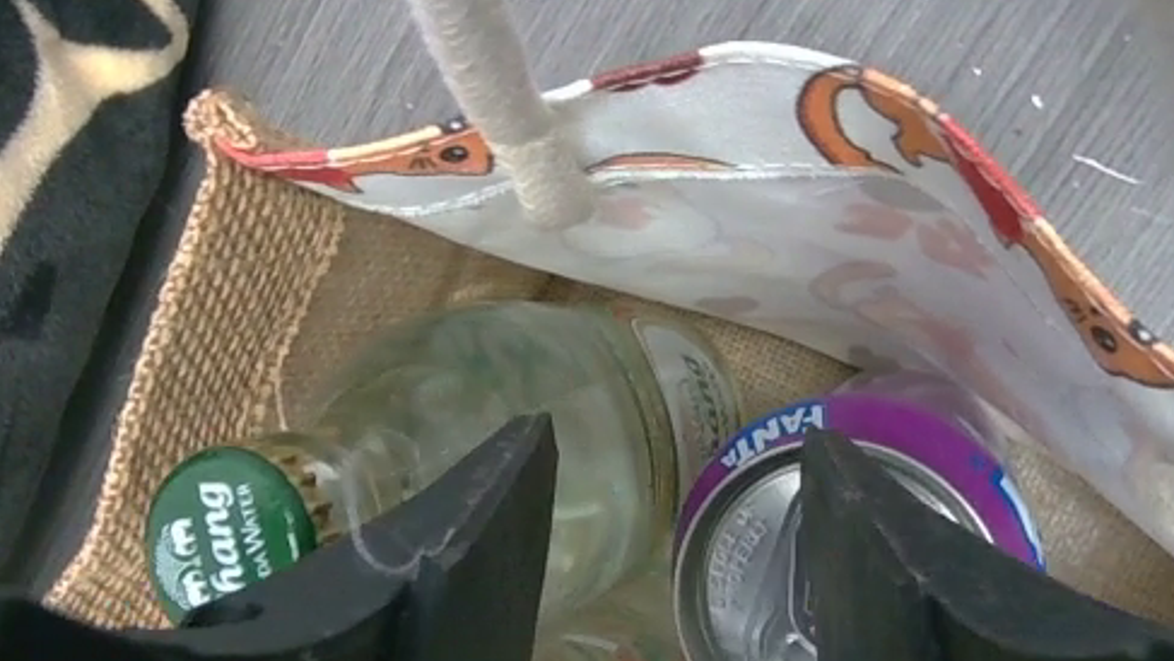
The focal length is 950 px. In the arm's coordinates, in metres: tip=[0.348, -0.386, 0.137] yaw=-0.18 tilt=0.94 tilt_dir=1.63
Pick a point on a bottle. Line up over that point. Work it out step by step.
Bottle: pixel (497, 392)
Where the gripper would land: (810, 404)
Offset right in the image ≈ -0.029 m
Offset up in the image ≈ 0.008 m
Image right, in the arm's axes = (cos(yaw), sin(yaw)) = (cos(-0.18), sin(-0.18)) = (0.984, -0.179)
Image up, in the arm's axes = (-sin(yaw), cos(yaw)) = (0.179, 0.984)
Move = offset right * image right + offset up * image up = -0.029 * (0.984, -0.179) + 0.008 * (0.179, 0.984) = (-0.027, 0.013) m
Target = tip + move = (0.348, -0.386) + (-0.027, 0.013) = (0.321, -0.373) m
Distance to move = sqrt((-0.027)^2 + 0.013^2) = 0.030 m
Already lined up (within 0.02 m)? 0.030 >= 0.02, so no
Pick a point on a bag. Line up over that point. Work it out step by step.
Bag: pixel (738, 211)
Where the gripper would land: (810, 404)
Offset right in the image ≈ 0.005 m, after correcting for the viewing angle (in raw pixels, the point is left of the landing spot)
Offset up in the image ≈ 0.040 m
Image right, in the arm's axes = (cos(yaw), sin(yaw)) = (cos(-0.18), sin(-0.18)) = (0.984, -0.179)
Image up, in the arm's axes = (-sin(yaw), cos(yaw)) = (0.179, 0.984)
Move = offset right * image right + offset up * image up = 0.005 * (0.984, -0.179) + 0.040 * (0.179, 0.984) = (0.012, 0.038) m
Target = tip + move = (0.348, -0.386) + (0.012, 0.038) = (0.360, -0.348) m
Distance to move = sqrt(0.012^2 + 0.038^2) = 0.040 m
Already lined up (within 0.02 m)? 0.040 >= 0.02, so no
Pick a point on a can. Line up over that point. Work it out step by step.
Can: pixel (755, 589)
Where the gripper would land: (810, 404)
Offset right in the image ≈ 0.012 m, after correcting for the viewing angle (in raw pixels, the point is left of the landing spot)
Offset up in the image ≈ -0.024 m
Image right, in the arm's axes = (cos(yaw), sin(yaw)) = (cos(-0.18), sin(-0.18)) = (0.984, -0.179)
Image up, in the arm's axes = (-sin(yaw), cos(yaw)) = (0.179, 0.984)
Move = offset right * image right + offset up * image up = 0.012 * (0.984, -0.179) + (-0.024) * (0.179, 0.984) = (0.008, -0.026) m
Target = tip + move = (0.348, -0.386) + (0.008, -0.026) = (0.356, -0.412) m
Distance to move = sqrt(0.008^2 + (-0.026)^2) = 0.027 m
Already lined up (within 0.02 m)? 0.027 >= 0.02, so no
